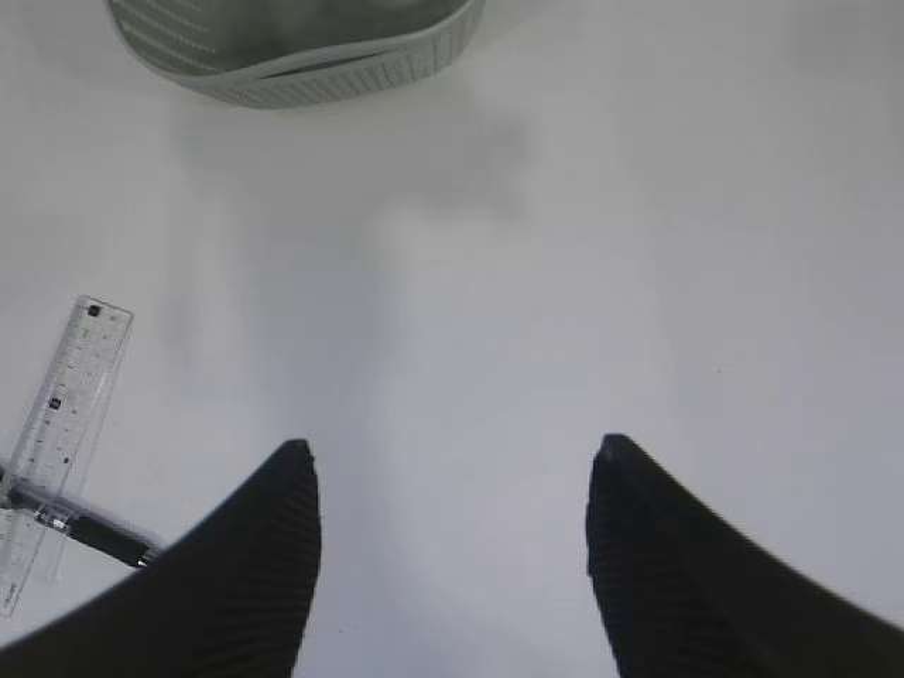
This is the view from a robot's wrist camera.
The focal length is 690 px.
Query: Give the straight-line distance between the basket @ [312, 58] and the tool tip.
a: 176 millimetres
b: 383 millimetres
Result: a: 176 millimetres
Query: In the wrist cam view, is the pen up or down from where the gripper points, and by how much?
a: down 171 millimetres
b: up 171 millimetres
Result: a: down 171 millimetres
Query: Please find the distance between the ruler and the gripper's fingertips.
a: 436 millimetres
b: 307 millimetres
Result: b: 307 millimetres
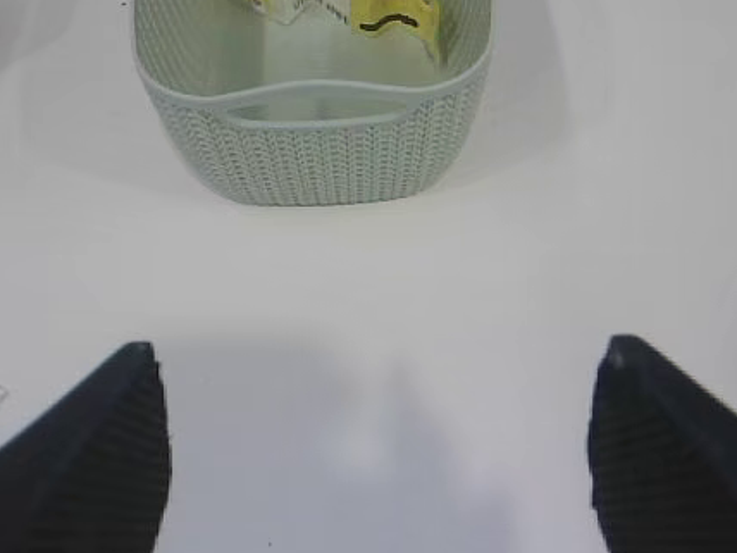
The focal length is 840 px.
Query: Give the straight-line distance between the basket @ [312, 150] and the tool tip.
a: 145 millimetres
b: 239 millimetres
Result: b: 239 millimetres
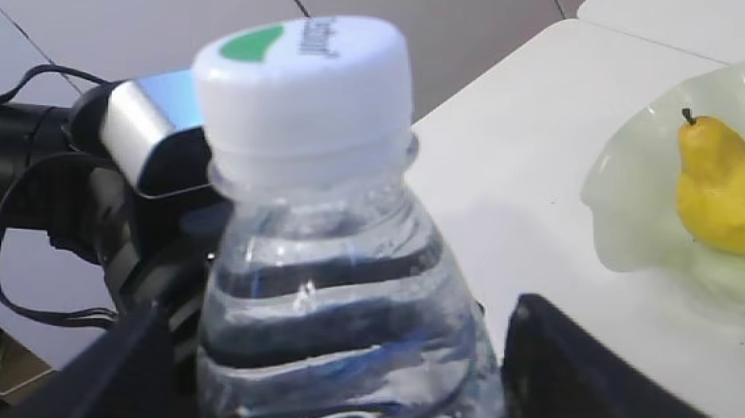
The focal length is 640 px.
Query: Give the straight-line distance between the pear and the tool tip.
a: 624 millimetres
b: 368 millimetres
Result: b: 368 millimetres
